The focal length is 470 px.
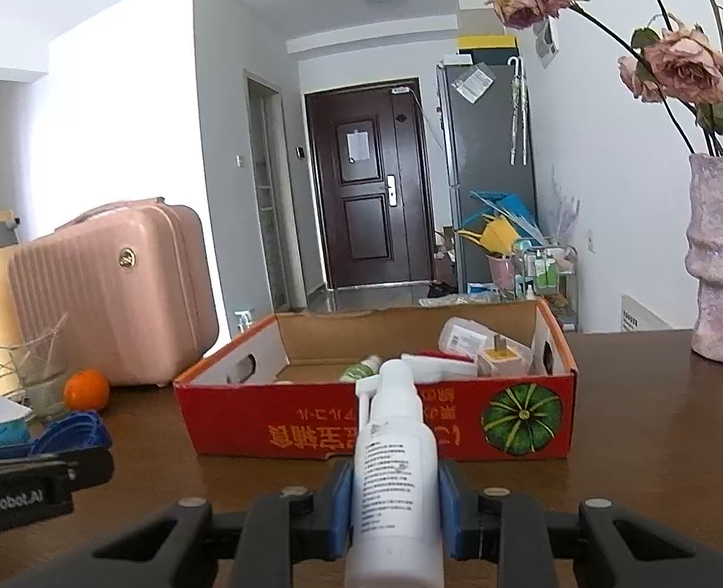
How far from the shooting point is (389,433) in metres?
0.130

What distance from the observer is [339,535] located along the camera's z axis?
8.8 centimetres

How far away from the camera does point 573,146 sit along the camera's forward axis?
180.7cm

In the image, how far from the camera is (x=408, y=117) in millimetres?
4459

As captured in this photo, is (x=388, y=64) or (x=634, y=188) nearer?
(x=634, y=188)

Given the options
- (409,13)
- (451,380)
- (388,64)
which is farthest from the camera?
(388,64)

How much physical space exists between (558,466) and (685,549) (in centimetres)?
26.9

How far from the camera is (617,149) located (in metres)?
1.291

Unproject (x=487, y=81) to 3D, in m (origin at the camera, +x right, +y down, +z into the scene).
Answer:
(0.759, -1.363, 2.694)

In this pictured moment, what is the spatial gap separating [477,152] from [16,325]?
8.964ft

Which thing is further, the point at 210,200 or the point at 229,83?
the point at 229,83

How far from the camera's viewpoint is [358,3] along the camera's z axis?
3.471 metres

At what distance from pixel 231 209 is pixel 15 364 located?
2.665 metres

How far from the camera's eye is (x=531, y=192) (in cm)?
281.7

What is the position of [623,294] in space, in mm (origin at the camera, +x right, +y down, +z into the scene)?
(837, -20, 1353)

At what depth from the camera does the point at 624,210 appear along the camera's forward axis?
51.18 inches

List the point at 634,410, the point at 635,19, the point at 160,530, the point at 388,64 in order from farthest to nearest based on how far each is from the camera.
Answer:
the point at 388,64, the point at 635,19, the point at 634,410, the point at 160,530

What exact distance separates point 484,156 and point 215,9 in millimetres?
2106

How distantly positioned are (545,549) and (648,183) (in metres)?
1.317

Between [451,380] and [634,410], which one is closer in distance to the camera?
[451,380]

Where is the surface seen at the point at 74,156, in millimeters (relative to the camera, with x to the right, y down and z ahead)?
(-2025, -1035, 2790)

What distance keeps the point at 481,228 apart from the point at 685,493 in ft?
8.596

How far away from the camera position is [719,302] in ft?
1.364
